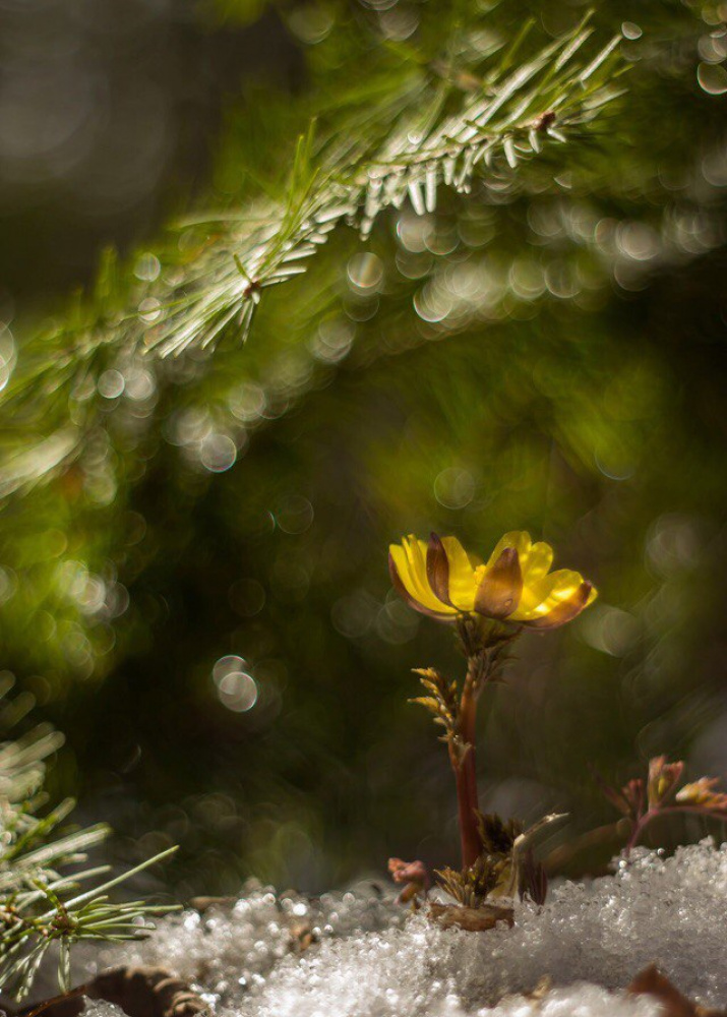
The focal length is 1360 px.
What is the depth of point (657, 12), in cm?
31.8
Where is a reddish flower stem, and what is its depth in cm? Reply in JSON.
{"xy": [468, 771], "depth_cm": 24.7}
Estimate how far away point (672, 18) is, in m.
0.317
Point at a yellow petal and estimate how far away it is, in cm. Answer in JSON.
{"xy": [554, 599], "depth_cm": 25.1}
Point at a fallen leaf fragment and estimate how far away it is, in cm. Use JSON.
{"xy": [470, 916], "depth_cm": 24.5}
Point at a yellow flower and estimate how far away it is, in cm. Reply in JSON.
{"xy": [490, 582], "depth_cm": 23.8}
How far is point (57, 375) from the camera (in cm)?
29.8
